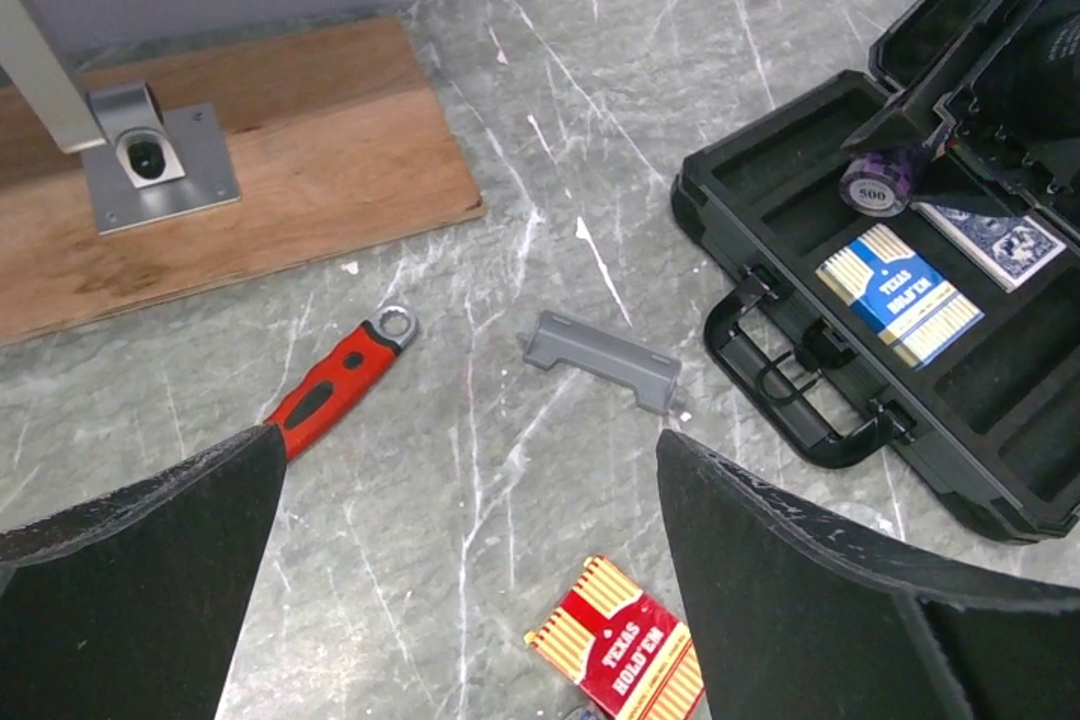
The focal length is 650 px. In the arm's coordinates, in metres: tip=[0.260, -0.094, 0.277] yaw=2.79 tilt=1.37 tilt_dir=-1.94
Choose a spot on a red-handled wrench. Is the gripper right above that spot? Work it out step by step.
Red-handled wrench: at (352, 369)
Spot straight below the gripper: (442, 602)
Error right in the image ≈ -0.066 m
Error up in the image ≈ 0.140 m
Image right, in the arm's axes = (cos(yaw), sin(yaw)) = (cos(2.79), sin(2.79)) = (-0.939, 0.344)
Image up, in the arm's axes = (-sin(yaw), cos(yaw)) = (-0.344, -0.939)
Move = error right · image right + error up · image up = -0.066 · (-0.939, 0.344) + 0.140 · (-0.344, -0.939) = (0.014, -0.154) m
New position = tip + move = (0.260, -0.094) + (0.014, -0.154) = (0.274, -0.248) m
Distance to move = √(0.014² + (-0.154)²) = 0.155 m
Lined up (within 0.02 m)? 0.155 ≥ 0.02, so no
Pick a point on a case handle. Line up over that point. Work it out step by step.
Case handle: at (827, 449)
Spot straight below the gripper: (442, 602)
Error right in the image ≈ 0.245 m
Error up in the image ≈ 0.097 m
Image right, in the arm's axes = (cos(yaw), sin(yaw)) = (cos(2.79), sin(2.79)) = (-0.939, 0.344)
Image up, in the arm's axes = (-sin(yaw), cos(yaw)) = (-0.344, -0.939)
Move = error right · image right + error up · image up = 0.245 · (-0.939, 0.344) + 0.097 · (-0.344, -0.939) = (-0.263, -0.007) m
New position = tip + move = (0.260, -0.094) + (-0.263, -0.007) = (-0.003, -0.101) m
Distance to move = √((-0.263)² + (-0.007)²) = 0.263 m
Lined up before moving (within 0.02 m)? 0.263 ≥ 0.02, so no
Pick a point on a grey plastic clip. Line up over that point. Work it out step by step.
Grey plastic clip: at (564, 340)
Spot straight below the gripper: (442, 602)
Error right in the image ≈ 0.077 m
Error up in the image ≈ 0.174 m
Image right, in the arm's axes = (cos(yaw), sin(yaw)) = (cos(2.79), sin(2.79)) = (-0.939, 0.344)
Image up, in the arm's axes = (-sin(yaw), cos(yaw)) = (-0.344, -0.939)
Move = error right · image right + error up · image up = 0.077 · (-0.939, 0.344) + 0.174 · (-0.344, -0.939) = (-0.132, -0.137) m
New position = tip + move = (0.260, -0.094) + (-0.132, -0.137) = (0.128, -0.231) m
Distance to move = √((-0.132)² + (-0.137)²) = 0.190 m
Lined up before moving (within 0.02 m)? 0.190 ≥ 0.02, so no
